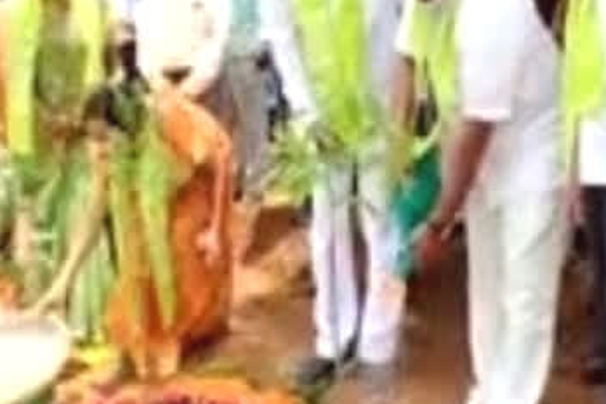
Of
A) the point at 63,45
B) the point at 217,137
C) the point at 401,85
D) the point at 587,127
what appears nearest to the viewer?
the point at 587,127

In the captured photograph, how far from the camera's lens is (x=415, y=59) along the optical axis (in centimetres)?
443

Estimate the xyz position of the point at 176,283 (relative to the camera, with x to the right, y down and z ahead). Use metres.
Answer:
(-0.43, 0.28, 5.70)

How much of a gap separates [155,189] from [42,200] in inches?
38.5

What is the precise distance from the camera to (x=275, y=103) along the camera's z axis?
29.4 ft

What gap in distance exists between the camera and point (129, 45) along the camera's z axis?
23.7 feet

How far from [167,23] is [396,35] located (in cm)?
258

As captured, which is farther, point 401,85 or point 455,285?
point 455,285

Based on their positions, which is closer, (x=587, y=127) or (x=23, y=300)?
(x=587, y=127)

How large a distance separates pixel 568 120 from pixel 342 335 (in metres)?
1.70

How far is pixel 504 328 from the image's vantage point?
4.43 metres

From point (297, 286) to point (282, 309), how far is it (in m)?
0.24

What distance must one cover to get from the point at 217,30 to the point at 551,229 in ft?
12.1

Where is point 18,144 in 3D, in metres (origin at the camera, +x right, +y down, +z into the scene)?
(-1.14, -0.23, 6.66)

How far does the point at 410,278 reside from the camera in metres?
5.95

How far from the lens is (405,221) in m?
4.77

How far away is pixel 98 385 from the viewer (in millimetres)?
5572

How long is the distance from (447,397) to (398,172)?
0.80m

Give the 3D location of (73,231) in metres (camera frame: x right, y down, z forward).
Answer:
(-0.83, 0.11, 6.05)

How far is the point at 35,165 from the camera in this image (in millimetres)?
6593

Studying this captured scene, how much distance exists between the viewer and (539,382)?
14.4 ft

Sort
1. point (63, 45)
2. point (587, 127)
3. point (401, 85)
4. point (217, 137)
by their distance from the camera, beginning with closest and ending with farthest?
point (587, 127) < point (401, 85) < point (217, 137) < point (63, 45)

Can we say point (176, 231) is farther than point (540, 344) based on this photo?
Yes
